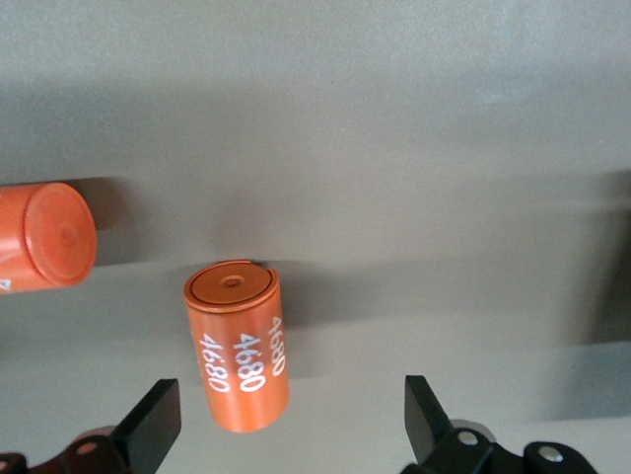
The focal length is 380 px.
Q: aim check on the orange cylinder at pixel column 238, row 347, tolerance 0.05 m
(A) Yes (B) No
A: (A)
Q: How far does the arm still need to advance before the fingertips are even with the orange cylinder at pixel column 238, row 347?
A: 1.2 cm
